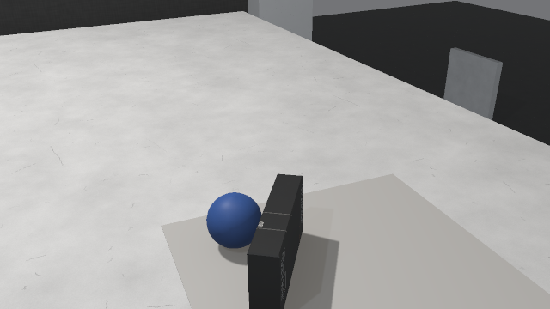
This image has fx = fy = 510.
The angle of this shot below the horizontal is 26°.
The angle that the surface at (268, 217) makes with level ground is 0°.
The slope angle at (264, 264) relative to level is 90°.
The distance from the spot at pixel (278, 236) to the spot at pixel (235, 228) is 5.7 centimetres.
